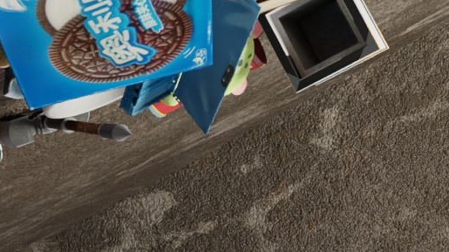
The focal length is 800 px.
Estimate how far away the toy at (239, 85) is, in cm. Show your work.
Edge pixels: (157, 115), (263, 29)
True span across the view ~ 21.5 cm
Span in pixels = sqrt((263 - 157)**2 + (115 - 29)**2) = 136 px
Distance = focal length * true span / span in pixels = 800 * 21.5 / 136 = 126.5 cm
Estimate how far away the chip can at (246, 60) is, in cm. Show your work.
Edge pixels: (150, 111), (261, 34)
True span across the view ~ 23.5 cm
Span in pixels = sqrt((261 - 150)**2 + (111 - 34)**2) = 135 px
Distance = focal length * true span / span in pixels = 800 * 23.5 / 135 = 139.3 cm
